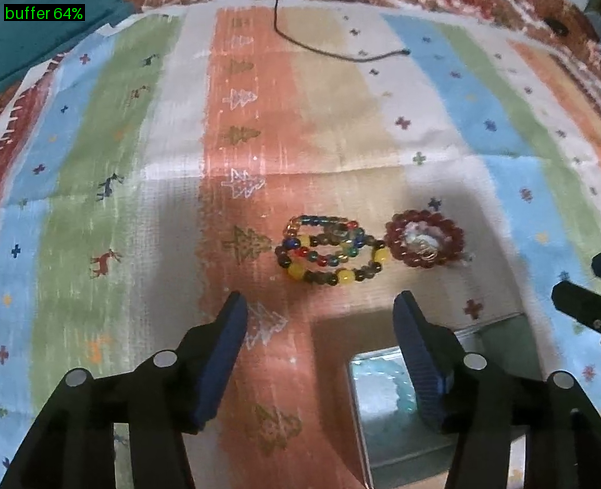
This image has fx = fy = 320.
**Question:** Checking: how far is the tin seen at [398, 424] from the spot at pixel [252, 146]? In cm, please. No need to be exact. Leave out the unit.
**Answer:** 29

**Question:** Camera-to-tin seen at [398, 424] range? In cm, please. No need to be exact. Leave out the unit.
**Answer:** 21

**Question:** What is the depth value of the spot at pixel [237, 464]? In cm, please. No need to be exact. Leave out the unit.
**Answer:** 19

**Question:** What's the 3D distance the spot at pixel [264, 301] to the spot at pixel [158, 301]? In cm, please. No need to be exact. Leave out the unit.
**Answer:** 9

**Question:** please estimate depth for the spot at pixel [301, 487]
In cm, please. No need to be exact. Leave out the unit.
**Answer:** 19

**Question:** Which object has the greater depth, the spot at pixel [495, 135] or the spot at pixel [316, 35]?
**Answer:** spot at pixel [316, 35]

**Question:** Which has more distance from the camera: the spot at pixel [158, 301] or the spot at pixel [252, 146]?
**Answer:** spot at pixel [252, 146]

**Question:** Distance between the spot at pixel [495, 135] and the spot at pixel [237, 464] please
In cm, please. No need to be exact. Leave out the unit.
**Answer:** 47

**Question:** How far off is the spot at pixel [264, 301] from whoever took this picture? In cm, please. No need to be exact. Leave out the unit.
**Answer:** 25

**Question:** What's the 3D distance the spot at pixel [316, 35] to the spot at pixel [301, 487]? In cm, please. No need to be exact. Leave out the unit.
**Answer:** 57

